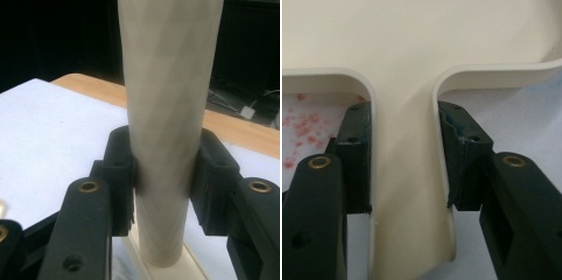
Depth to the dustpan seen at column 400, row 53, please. approx. 12.8cm
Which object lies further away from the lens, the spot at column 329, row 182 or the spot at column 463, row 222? the spot at column 463, row 222
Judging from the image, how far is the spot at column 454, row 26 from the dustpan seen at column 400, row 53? approx. 3.3cm
